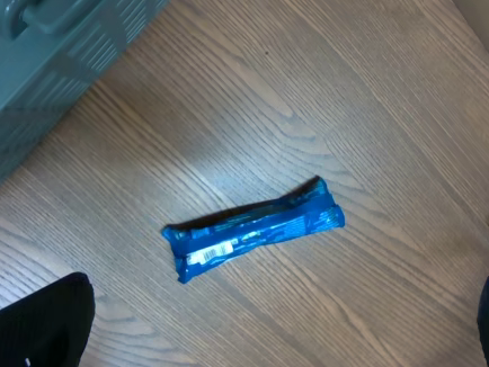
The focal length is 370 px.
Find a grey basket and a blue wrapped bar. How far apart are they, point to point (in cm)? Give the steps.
Grey basket: pixel (20, 53), depth: about 16.2 cm
Blue wrapped bar: pixel (255, 229), depth: about 38.9 cm
Offset across the image: about 14.8 cm
Depth offset = 38.9 - 16.2 = 22.7 cm
Straight-line distance = sqrt(offset across the image^2 + depth offset^2) = sqrt(14.8^2 + 22.7^2) = 27.1 cm
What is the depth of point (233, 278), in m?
0.421
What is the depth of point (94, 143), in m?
0.368
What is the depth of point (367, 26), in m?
0.437
